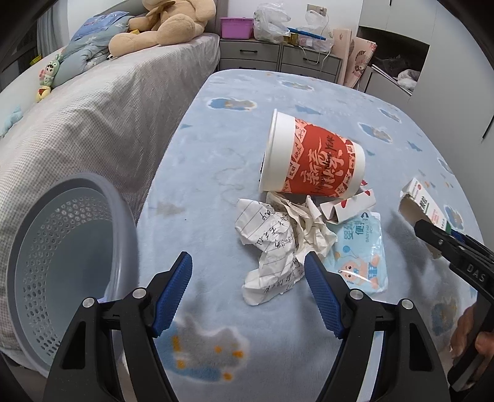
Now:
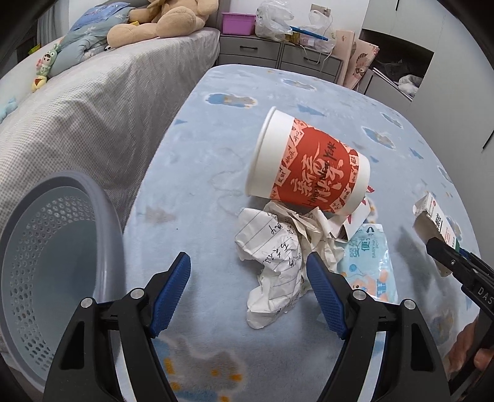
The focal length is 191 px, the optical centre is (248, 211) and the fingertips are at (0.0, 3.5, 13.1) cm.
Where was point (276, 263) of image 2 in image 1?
[266, 245]
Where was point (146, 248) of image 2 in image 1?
[157, 237]
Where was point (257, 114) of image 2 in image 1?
[256, 116]
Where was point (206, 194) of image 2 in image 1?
[211, 189]
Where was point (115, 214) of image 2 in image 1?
[129, 210]
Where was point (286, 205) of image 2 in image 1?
[287, 195]
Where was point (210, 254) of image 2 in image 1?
[215, 240]
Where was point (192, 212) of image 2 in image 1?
[199, 204]
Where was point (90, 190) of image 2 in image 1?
[105, 189]
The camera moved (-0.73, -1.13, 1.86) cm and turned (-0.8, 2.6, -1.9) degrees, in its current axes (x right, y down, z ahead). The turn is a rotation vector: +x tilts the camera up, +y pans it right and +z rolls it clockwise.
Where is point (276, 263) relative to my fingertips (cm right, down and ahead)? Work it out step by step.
Same point in image 1: (266, 245)
Lens distortion: too large to triangulate
Estimated depth ≈ 11.1 cm
Right of the camera ≈ 1.7 cm
Down from the camera ≈ 3.2 cm
Offset = (right, down, depth) − fingertips = (1.7, 3.2, 11.1) − (0.0, 3.5, 13.1) = (1.7, -0.3, -2.0) cm
Would closing now pinch that exact spot? yes
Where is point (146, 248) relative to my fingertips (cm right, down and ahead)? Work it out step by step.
Same point in image 1: (157, 237)
Lens distortion: too large to triangulate
Estimated depth ≈ 13.6 cm
Right of the camera ≈ -8.2 cm
Down from the camera ≈ 3.0 cm
Offset = (right, down, depth) − fingertips = (-8.2, 3.0, 13.6) − (0.0, 3.5, 13.1) = (-8.2, -0.5, 0.5) cm
Would closing now pinch that exact spot? no
